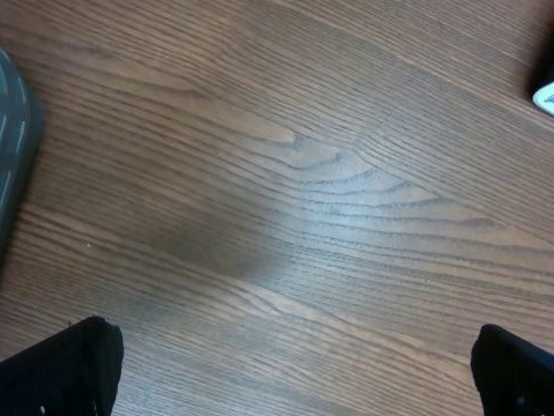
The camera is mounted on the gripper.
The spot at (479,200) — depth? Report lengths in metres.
It's about 0.31 m away.

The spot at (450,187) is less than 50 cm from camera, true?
Yes.

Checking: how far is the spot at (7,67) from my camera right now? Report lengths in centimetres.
Somewhere near 22 cm.

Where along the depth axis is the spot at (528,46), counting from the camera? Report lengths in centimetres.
It's about 31 cm away.

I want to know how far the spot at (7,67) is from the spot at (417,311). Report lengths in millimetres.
approx 332 mm

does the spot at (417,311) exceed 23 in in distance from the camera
No.

